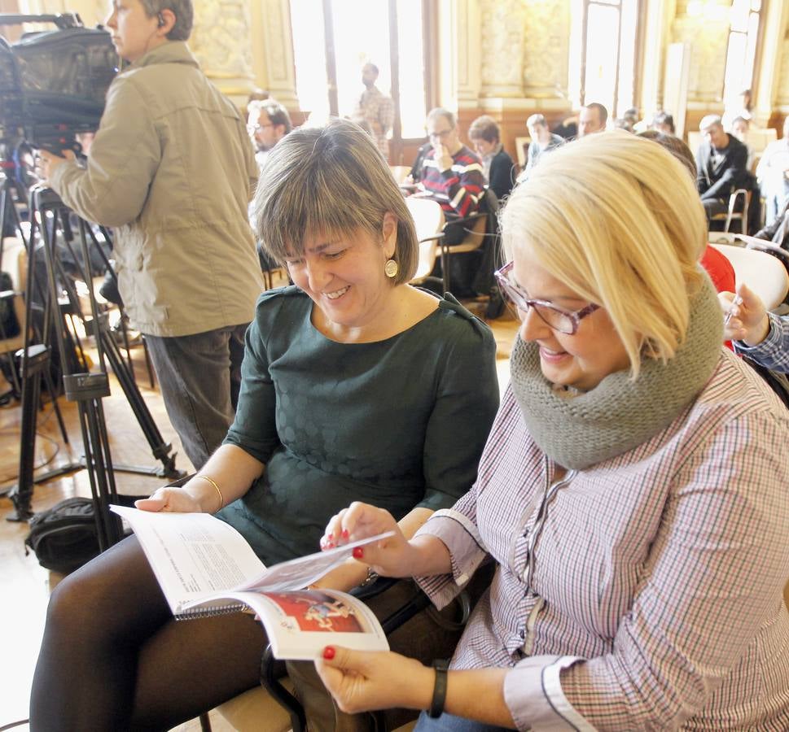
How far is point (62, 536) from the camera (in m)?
1.965
